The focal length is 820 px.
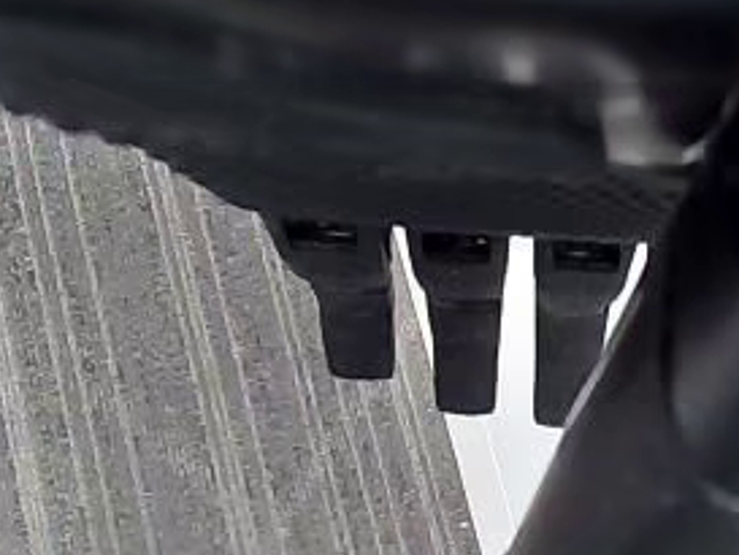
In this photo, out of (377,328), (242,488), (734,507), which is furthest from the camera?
(242,488)

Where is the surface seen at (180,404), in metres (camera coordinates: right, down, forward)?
(-0.133, 0.095, 0.642)

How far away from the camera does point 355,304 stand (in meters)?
0.137

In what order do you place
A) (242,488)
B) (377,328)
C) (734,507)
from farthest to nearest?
1. (242,488)
2. (377,328)
3. (734,507)

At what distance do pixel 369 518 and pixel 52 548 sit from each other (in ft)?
0.671

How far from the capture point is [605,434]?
2.23 inches

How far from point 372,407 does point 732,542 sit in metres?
0.615

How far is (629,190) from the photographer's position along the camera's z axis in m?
0.068

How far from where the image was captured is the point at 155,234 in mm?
691

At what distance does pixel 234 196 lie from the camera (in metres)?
0.093

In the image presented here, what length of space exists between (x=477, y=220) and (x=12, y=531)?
0.593m

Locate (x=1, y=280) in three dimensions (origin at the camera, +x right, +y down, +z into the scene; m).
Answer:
(-0.246, 0.008, 0.665)

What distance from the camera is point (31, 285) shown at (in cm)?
66.5

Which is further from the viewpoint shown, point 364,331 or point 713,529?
point 364,331

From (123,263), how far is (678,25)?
2.166 feet

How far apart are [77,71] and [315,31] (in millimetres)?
16

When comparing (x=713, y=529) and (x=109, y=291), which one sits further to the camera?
(x=109, y=291)

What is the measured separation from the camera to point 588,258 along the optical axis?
4.10 inches

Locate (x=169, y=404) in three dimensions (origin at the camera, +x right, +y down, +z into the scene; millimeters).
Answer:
(-140, 94, 642)

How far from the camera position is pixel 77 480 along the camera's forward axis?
2.020 ft

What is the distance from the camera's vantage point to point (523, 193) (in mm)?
79

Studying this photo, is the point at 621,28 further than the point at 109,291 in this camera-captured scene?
No

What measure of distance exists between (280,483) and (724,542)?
1.969 feet
